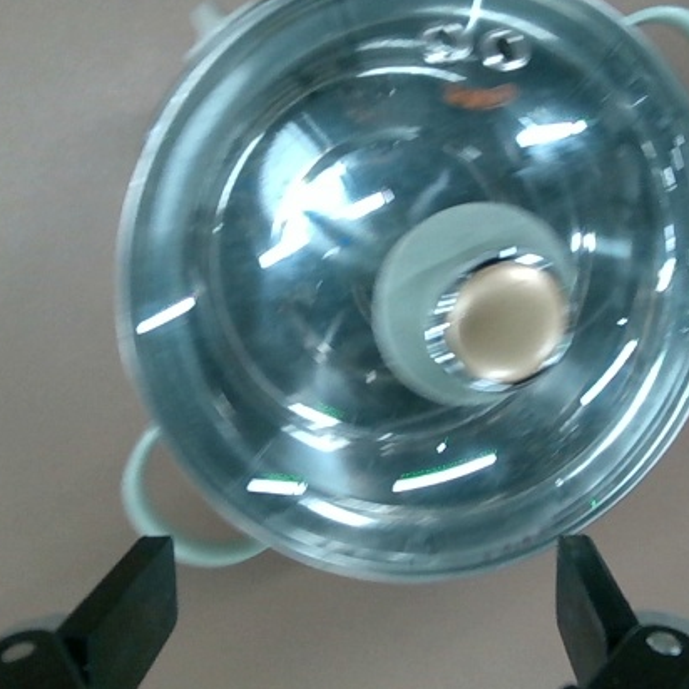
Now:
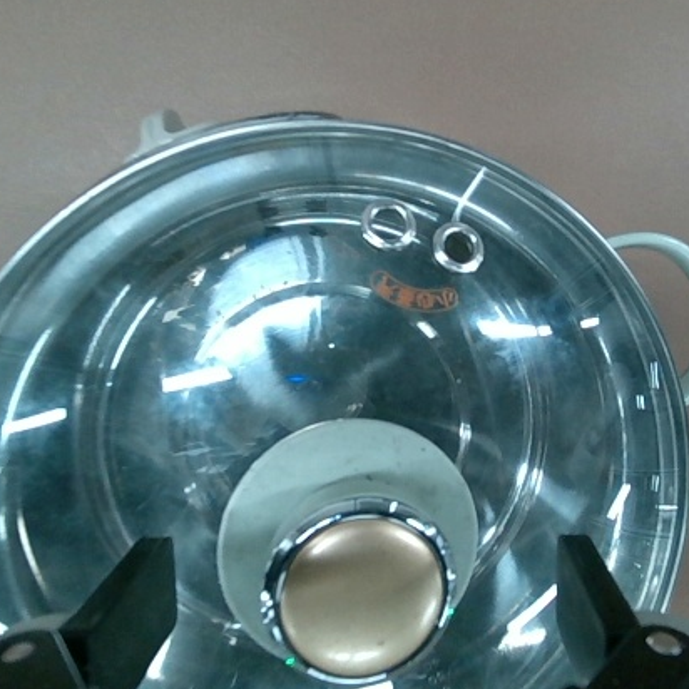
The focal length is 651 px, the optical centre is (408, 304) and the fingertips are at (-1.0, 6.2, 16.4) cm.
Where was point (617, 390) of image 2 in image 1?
[653, 147]
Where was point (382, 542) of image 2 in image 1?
[509, 280]
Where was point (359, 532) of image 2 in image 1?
[491, 277]
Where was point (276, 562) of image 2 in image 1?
[433, 322]
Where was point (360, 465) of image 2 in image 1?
[474, 238]
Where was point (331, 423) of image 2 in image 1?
[441, 213]
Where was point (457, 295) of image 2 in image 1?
[514, 88]
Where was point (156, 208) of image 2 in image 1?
[240, 83]
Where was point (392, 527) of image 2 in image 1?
[514, 268]
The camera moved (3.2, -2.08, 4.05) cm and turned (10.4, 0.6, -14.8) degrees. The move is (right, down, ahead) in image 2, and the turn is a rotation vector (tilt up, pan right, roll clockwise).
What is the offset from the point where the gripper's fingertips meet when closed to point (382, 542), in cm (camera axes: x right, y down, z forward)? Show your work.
Match in image 1: (509, 280)
Lens distortion: small
Corrected for the turn = (509, 280) rotated by (-10.4, -0.6, 14.8) degrees = (491, 424)
Shift in y = 424 - 542 = -118 px
Pixels from centre = 424 - 304 = 120 px
Depth = (focal length * move down - pixels from centre * move ahead) / shift = (651 * (-2.08) - 120 * 4.05) / (-118) = (-1354.08 - 486) / (-118) = -1840.08 / (-118) = 15.6 cm
Right of the camera = (x - centre x) * depth / focal length = (382 - 408) * 15.6 / 651 = -0.6 cm
Down from the camera = (y - centre y) * depth / focal length = (542 - 304) * 15.6 / 651 = 5.7 cm
From the fingertips = (right, down, depth) - fingertips = (-0.6, 5.7, 15.6) - (-1.0, 6.2, 16.4) = (0.4, -0.5, -0.8) cm
Would the fingertips close on that exact spot? yes
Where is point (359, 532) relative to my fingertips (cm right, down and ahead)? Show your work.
Match in image 1: (491, 277)
Lens distortion: small
Corrected for the turn = (491, 277) rotated by (-10.4, -0.6, 14.8) degrees = (474, 416)
Shift in y = 416 - 532 = -116 px
Pixels from centre = 416 - 304 = 112 px
Depth = (focal length * move down - pixels from centre * move ahead) / shift = (651 * (-2.08) - 112 * 4.05) / (-116) = (-1354.08 - 453.6) / (-116) = -1807.68 / (-116) = 15.6 cm
Right of the camera = (x - centre x) * depth / focal length = (359 - 408) * 15.6 / 651 = -1.2 cm
Down from the camera = (y - centre y) * depth / focal length = (532 - 304) * 15.6 / 651 = 5.5 cm
From the fingertips = (right, down, depth) - fingertips = (-1.2, 5.5, 15.6) - (-1.0, 6.2, 16.4) = (-0.2, -0.7, -0.8) cm
Would the fingertips close on that exact spot? yes
